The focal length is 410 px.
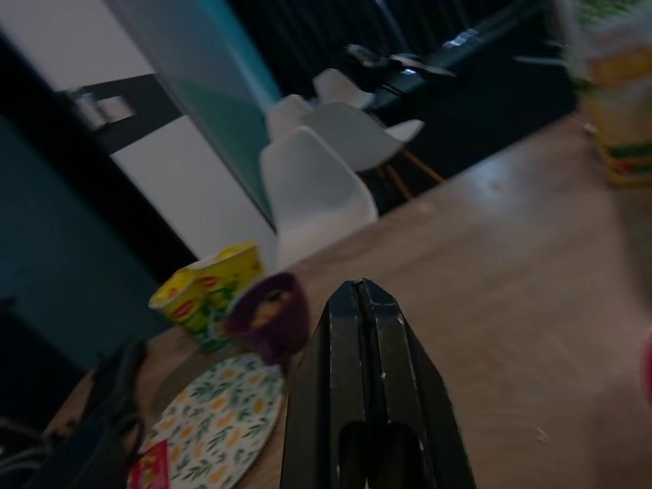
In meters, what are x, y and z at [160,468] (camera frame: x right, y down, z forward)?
(-0.158, 0.212, 0.383)

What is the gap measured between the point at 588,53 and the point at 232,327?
378mm

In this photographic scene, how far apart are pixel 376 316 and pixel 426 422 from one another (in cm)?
2.4

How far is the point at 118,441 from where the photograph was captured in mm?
423

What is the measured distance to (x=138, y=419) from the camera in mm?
474

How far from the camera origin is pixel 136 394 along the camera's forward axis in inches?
21.50

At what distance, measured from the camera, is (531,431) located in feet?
0.76

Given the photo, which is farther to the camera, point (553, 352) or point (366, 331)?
point (553, 352)

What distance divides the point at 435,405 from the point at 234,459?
1.046 ft

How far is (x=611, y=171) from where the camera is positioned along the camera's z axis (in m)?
0.33

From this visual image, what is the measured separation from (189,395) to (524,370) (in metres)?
0.35

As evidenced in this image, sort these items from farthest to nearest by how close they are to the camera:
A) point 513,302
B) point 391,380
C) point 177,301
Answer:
point 177,301 > point 513,302 > point 391,380

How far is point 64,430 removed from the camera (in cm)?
56.1

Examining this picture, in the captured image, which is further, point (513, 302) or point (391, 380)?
point (513, 302)

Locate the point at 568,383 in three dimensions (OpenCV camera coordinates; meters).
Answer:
(0.147, 0.084, 0.244)

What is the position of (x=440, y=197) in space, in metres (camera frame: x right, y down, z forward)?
(0.142, -0.060, 0.505)

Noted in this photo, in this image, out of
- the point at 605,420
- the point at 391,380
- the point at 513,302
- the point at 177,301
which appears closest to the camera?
the point at 391,380

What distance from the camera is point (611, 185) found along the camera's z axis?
13.76 inches

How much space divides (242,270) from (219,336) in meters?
0.10

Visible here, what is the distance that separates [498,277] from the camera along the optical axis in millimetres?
340

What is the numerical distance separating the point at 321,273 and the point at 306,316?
0.12 m

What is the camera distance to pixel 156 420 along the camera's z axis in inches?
18.13

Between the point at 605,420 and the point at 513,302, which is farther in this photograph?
the point at 513,302
